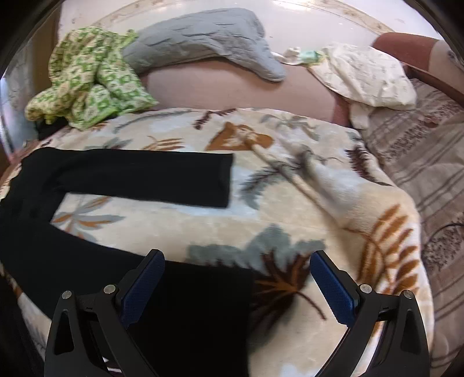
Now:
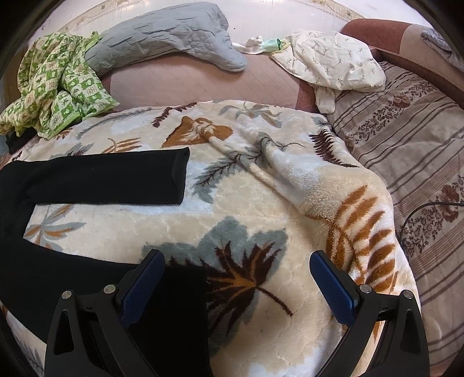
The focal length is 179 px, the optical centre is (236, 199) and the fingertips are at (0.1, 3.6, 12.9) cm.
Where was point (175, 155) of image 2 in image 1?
[221, 160]
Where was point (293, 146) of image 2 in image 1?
[332, 161]
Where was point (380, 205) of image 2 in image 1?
[409, 223]
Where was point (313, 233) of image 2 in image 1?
[349, 245]
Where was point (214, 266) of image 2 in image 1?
[259, 269]
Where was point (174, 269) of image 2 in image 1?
[218, 270]
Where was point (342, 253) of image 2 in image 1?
[374, 265]
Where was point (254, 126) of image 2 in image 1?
[295, 138]
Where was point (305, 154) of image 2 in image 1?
[343, 169]
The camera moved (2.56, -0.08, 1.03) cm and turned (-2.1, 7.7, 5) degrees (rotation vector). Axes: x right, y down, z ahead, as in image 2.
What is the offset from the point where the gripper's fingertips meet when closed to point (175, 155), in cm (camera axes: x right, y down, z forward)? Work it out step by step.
Match in image 1: (221, 160)
Lens distortion: too large to triangulate
Depth by eye ≈ 24.1 cm
Right of the camera ≈ -8.7 cm
Down from the camera ≈ -6.3 cm
Offset = (right, down, depth) − fingertips = (-8.7, -6.3, 24.1) − (0.1, 3.6, 12.9) = (-8.8, -9.9, 11.2) cm
Between the fingers? no
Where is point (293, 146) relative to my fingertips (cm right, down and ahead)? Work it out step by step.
Match in image 1: (332, 161)
Lens distortion: too large to triangulate
Depth by eye ≈ 27.1 cm
Right of the camera ≈ 9.3 cm
Down from the camera ≈ -8.6 cm
Offset = (right, down, depth) − fingertips = (9.3, -8.6, 27.1) − (0.1, 3.6, 12.9) = (9.2, -12.2, 14.2) cm
Between the fingers? no
